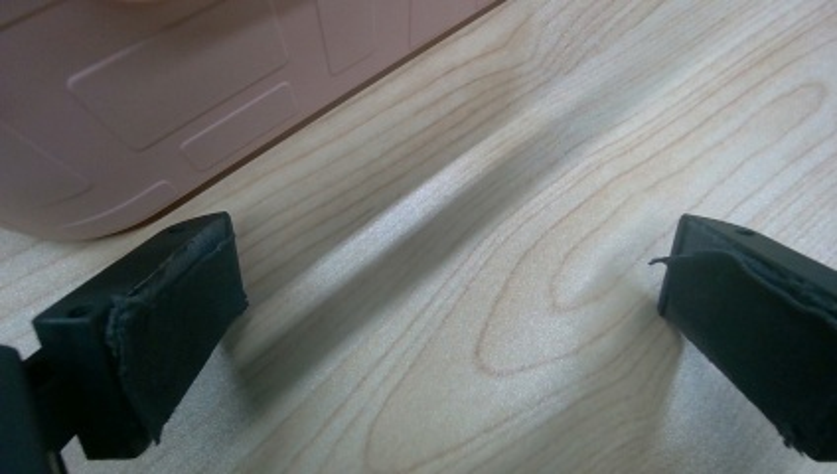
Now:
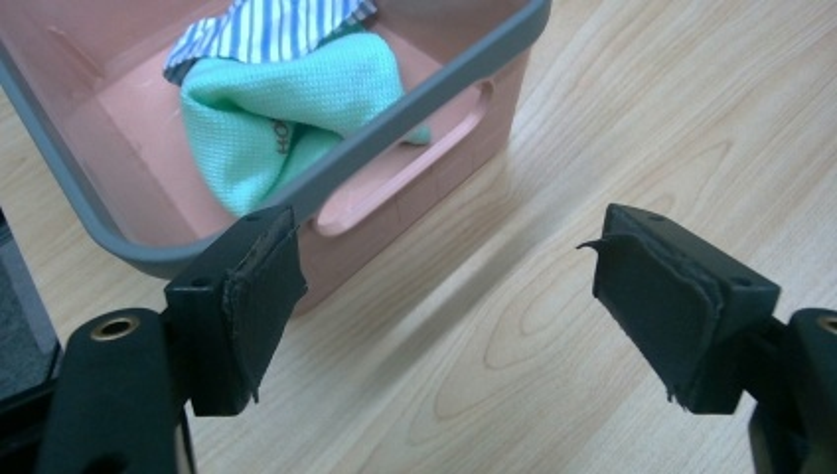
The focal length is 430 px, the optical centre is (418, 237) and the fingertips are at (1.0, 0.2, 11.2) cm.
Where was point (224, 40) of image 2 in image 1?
out of view
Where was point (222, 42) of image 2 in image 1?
out of view
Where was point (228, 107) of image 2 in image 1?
out of view
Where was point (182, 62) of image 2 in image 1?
out of view
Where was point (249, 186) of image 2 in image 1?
out of view
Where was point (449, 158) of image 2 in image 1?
out of view
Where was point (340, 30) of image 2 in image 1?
out of view
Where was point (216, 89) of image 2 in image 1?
out of view
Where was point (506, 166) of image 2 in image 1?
[534, 14]
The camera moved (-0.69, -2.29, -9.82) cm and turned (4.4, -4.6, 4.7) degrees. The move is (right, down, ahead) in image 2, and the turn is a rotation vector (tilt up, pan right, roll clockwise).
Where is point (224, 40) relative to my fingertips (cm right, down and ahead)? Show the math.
Match in image 1: out of view, so can't triangulate
Estimated depth ~ 22.5 cm
Right of the camera ~ -10.3 cm
Down from the camera ~ -10.4 cm
From the fingertips = (right, down, depth) - fingertips = (-10.3, -10.4, 22.5) - (1.0, 0.2, 11.2) = (-11.3, -10.6, 11.3) cm
If I closed now, would that point be between the fingertips? no
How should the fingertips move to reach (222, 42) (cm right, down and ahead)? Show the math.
Match in image 1: out of view, so can't triangulate
Estimated depth ~ 22.4 cm
Right of the camera ~ -10.4 cm
Down from the camera ~ -10.3 cm
From the fingertips = (right, down, depth) - fingertips = (-10.4, -10.3, 22.4) - (1.0, 0.2, 11.2) = (-11.4, -10.5, 11.2) cm
If I closed now, would that point be between the fingertips? no
